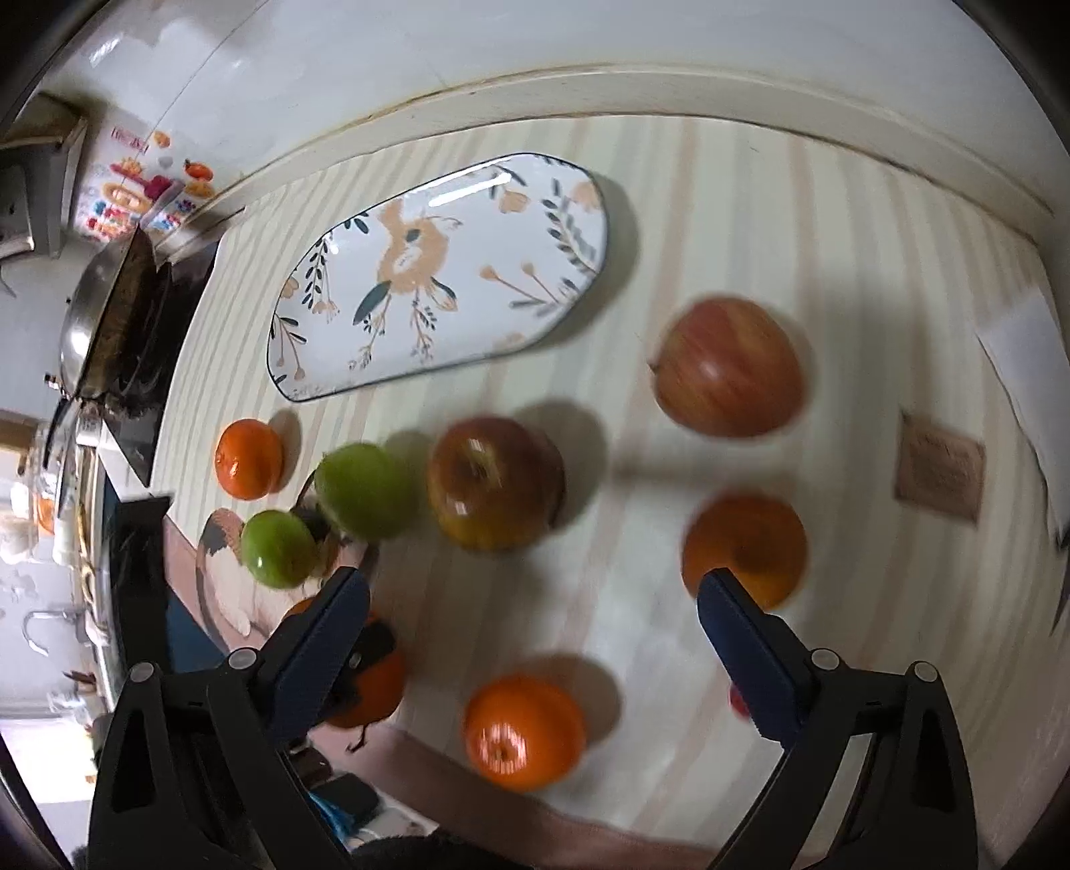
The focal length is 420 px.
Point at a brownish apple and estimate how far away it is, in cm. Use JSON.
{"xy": [495, 492], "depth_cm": 16.7}
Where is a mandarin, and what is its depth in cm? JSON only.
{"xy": [249, 459], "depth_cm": 25.2}
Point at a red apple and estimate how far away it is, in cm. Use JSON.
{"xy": [728, 367], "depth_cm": 13.7}
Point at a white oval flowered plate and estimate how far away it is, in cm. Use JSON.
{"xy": [467, 321], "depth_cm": 23.5}
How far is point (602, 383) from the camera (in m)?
0.209
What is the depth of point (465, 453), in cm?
17.0
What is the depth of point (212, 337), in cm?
38.6
